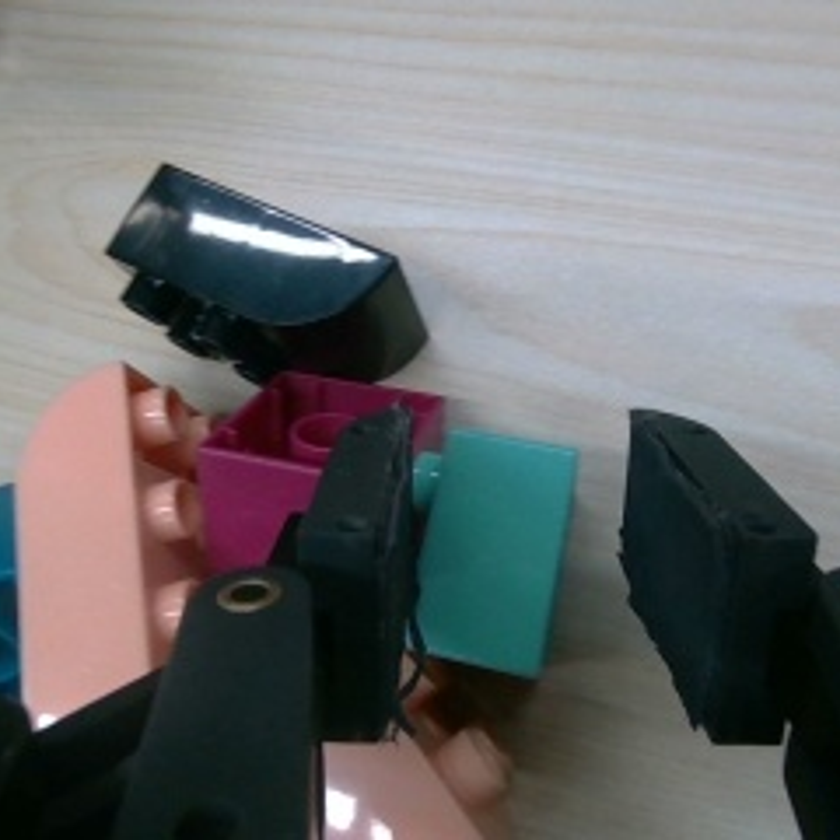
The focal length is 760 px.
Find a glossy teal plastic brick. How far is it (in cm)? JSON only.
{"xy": [495, 547], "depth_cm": 8.9}
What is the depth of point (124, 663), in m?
0.107
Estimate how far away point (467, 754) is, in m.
0.101
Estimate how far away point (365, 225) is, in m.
0.159
